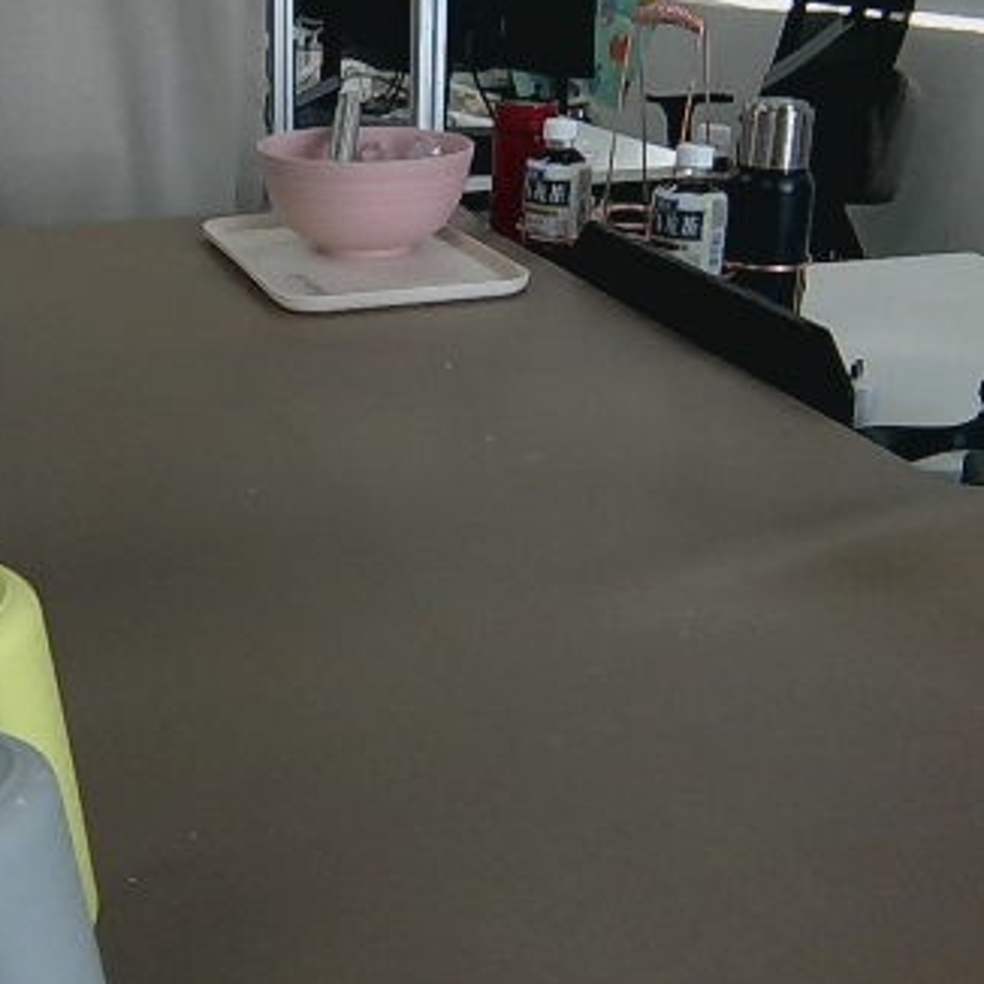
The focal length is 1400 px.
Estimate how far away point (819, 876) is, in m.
0.456
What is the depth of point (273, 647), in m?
0.598
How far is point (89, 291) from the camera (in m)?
1.134
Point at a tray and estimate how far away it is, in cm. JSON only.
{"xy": [454, 267], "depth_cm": 119.3}
